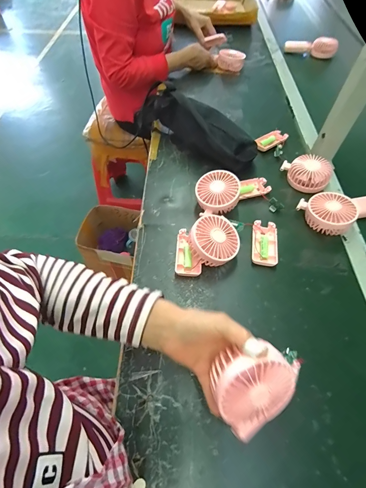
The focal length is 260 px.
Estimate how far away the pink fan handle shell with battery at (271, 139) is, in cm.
66.9
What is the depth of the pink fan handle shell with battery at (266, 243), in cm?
49.6
